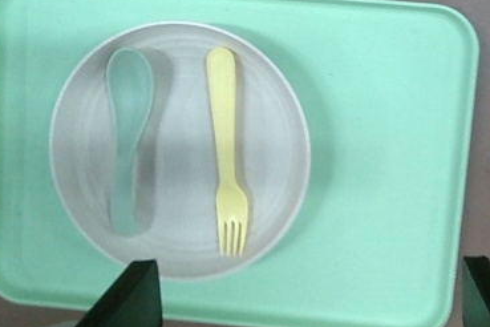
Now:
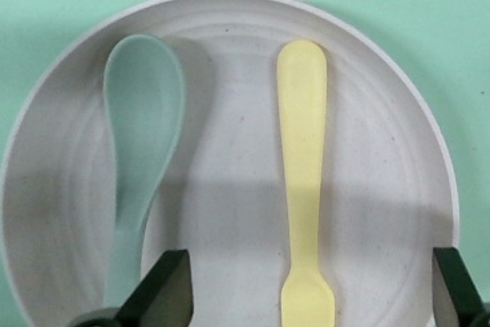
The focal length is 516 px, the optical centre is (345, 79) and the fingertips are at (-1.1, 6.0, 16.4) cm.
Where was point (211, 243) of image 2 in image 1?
[174, 169]
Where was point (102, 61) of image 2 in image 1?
[105, 64]
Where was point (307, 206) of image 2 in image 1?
[227, 147]
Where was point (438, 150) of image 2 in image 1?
[298, 114]
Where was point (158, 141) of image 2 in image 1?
[139, 111]
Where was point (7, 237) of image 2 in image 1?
[55, 168]
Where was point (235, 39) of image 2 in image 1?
[182, 48]
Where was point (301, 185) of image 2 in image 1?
[223, 135]
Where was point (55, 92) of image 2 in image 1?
[78, 82]
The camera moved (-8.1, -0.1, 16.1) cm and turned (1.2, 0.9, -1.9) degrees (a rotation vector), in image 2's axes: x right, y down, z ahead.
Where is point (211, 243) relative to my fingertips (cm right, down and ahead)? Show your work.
In image 1: (174, 169)
Lens distortion: small
With the camera's turn undone = (174, 169) rotated by (-1.2, -0.9, 1.9) degrees = (161, 175)
Shift in y = 175 − 243 = -68 px
Pixels from centre = 175 − 79 = 96 px
Depth = (focal length × move down − pixels from centre × move ahead) ÷ shift = (516 × (-0.1) − 96 × 16.1) ÷ (-68) = (-51.6 − 1545.6) ÷ (-68) = -1597.2 ÷ (-68) = 23.5 cm
Right of the camera = (x − centre x) × depth ÷ focal length = (211 − 345) × 23.5 ÷ 516 = -6.1 cm
Down from the camera = (y − centre y) × depth ÷ focal length = (243 − 79) × 23.5 ÷ 516 = 7.5 cm
Offset = (right, down, depth) − fingertips = (-6.1, 7.5, 23.5) − (-1.1, 6.0, 16.4) = (-5.0, 1.5, 7.1) cm
Between the fingers? no
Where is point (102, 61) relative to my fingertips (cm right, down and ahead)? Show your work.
In image 1: (105, 64)
Lens distortion: small
With the camera's turn undone = (105, 64) rotated by (-1.2, -0.9, 1.9) degrees = (96, 67)
Shift in x = 96 − 102 = -6 px, too small to triangulate
Depth ≈ 22.4 cm
Right of the camera = (x − centre x) × depth ÷ focal length = (102 − 345) × 22.4 ÷ 516 = -10.5 cm
Down from the camera = (y − centre y) × depth ÷ focal length = (61 − 79) × 22.4 ÷ 516 = -0.8 cm
Offset = (right, down, depth) − fingertips = (-10.5, -0.8, 22.4) − (-1.1, 6.0, 16.4) = (-9.4, -6.8, 6.0) cm
Between the fingers? no
